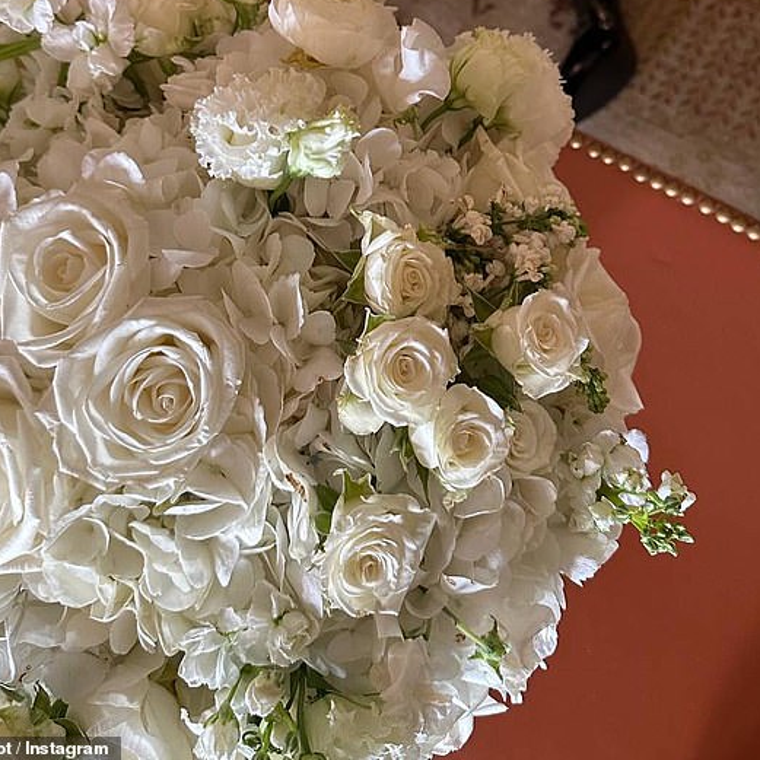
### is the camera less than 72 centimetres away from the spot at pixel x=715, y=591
no

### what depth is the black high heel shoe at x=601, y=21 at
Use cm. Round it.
148 centimetres

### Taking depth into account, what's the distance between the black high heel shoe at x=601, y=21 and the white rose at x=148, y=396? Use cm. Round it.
86 centimetres

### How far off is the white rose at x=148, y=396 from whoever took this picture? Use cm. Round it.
73 centimetres

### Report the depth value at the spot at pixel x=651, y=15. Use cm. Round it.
154 centimetres

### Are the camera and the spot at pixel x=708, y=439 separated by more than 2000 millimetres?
no

